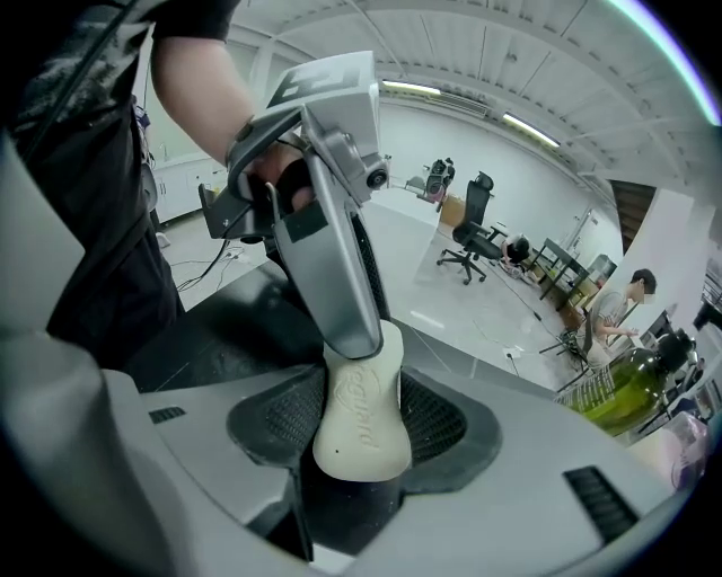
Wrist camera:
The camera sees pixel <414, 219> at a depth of 132.0 cm.
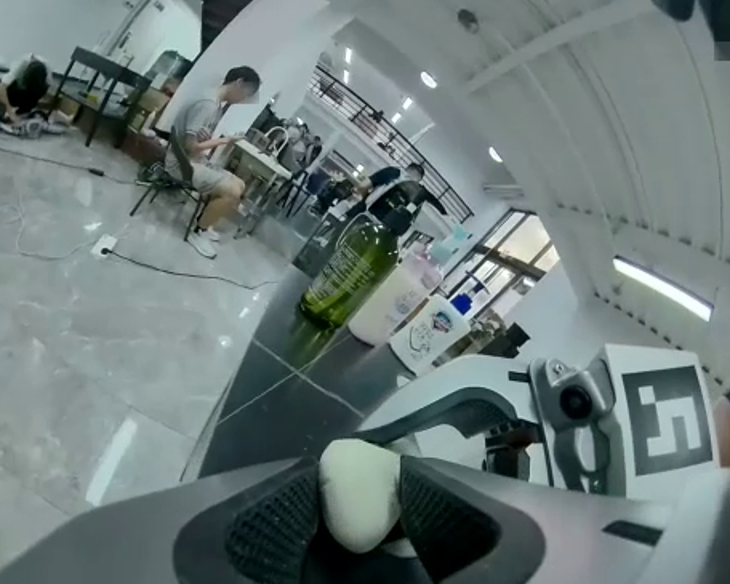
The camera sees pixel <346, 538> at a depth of 6.2 cm.
